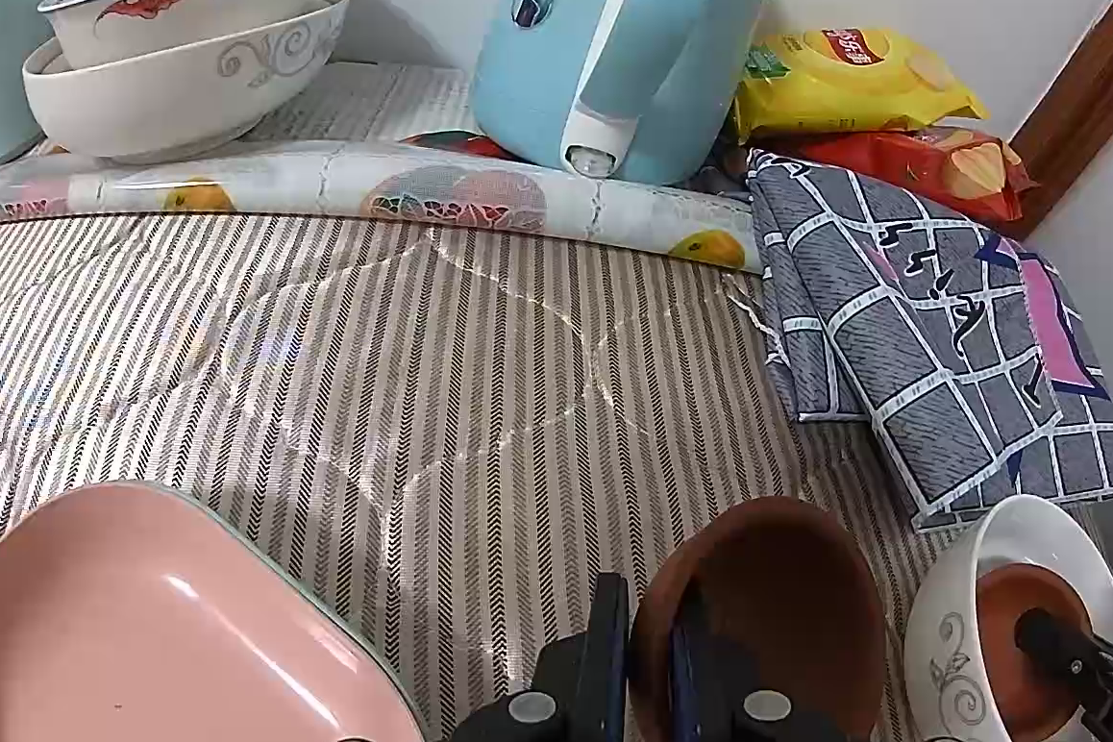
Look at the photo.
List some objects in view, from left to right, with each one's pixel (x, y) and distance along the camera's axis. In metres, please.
- yellow snack bag: [839, 80], 0.307 m
- red snack bag: [976, 174], 0.285 m

